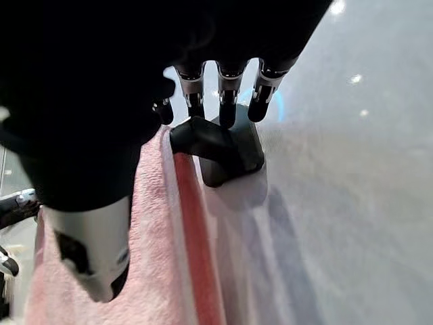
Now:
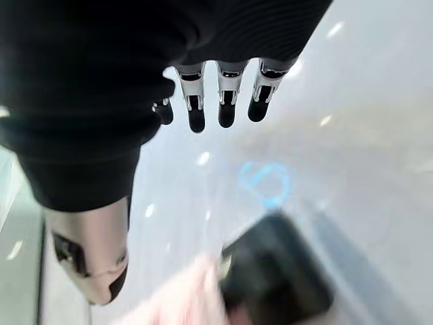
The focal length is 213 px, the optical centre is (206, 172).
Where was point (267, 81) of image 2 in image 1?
on the gripper
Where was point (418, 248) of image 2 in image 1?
[350, 163]
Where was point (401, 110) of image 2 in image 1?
[390, 42]
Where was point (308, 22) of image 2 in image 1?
on the gripper
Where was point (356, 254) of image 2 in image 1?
[302, 163]
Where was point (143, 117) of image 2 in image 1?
on the gripper
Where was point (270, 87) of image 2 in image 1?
on the gripper
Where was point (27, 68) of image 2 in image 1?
on the gripper
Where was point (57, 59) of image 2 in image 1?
on the gripper
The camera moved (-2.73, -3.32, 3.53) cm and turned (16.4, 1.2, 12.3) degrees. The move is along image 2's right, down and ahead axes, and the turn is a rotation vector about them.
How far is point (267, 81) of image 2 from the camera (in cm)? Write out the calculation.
In image 1: it moves with the camera, so can't triangulate
Estimated depth ≈ 12.9 cm
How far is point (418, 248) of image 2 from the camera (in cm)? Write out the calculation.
In image 1: (350, 163)
Lens distortion: small
Without the rotation = (350, 163) rotated by (-16.4, -1.2, -12.3) degrees = (346, 194)
Parallax in x = 346 - 418 = -72 px
Pixels from centre = 346 - 206 = 140 px
Depth = (focal length * move right - pixels from centre * move ahead) / parallax = (213 * (-2.73) - 140 * 3.53) / (-72) = (-581.49 - 494.2) / (-72) = -1075.69 / (-72) = 14.9 cm
